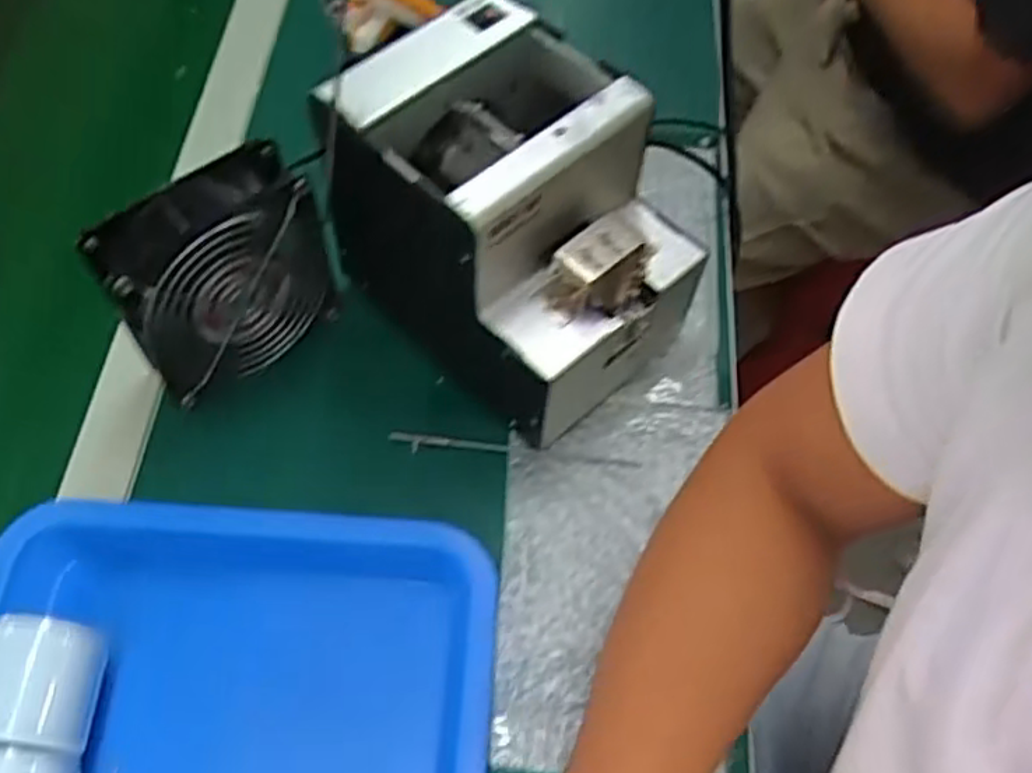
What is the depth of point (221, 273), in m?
0.458
